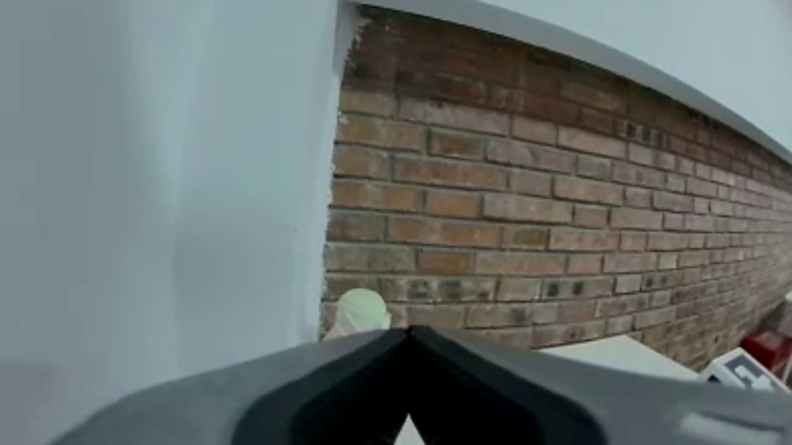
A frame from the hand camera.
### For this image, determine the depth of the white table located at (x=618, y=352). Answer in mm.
Along the camera's viewing axis, the white table located at (x=618, y=352) is 614 millimetres out.

